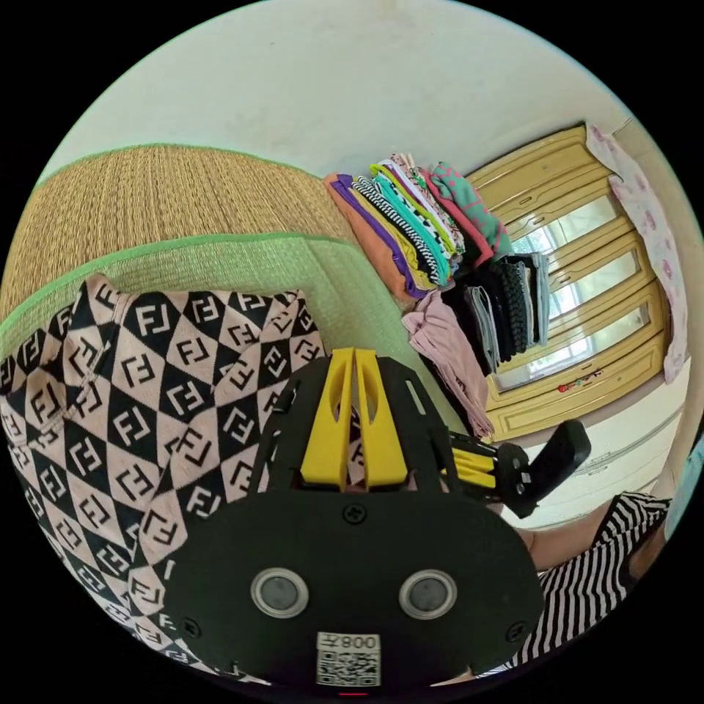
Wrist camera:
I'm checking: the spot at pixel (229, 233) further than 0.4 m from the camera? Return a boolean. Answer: false
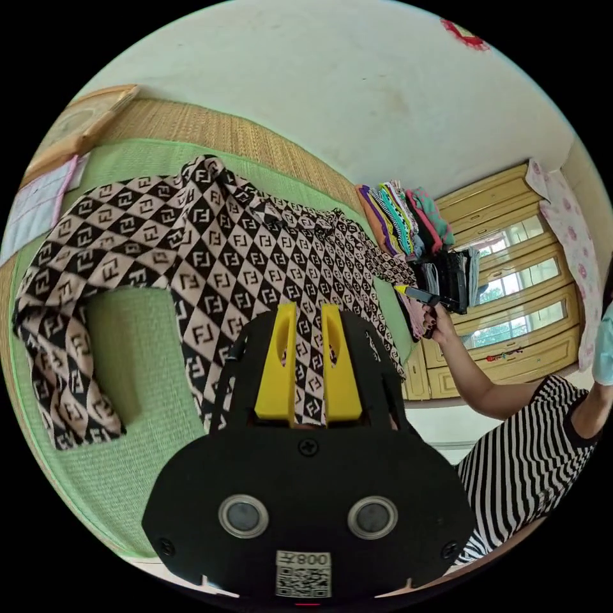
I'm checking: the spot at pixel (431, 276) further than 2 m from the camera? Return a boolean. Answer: false
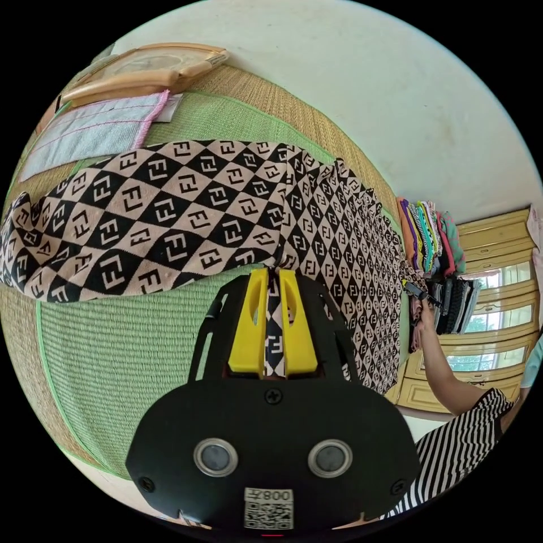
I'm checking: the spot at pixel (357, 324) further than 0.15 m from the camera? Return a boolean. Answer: true
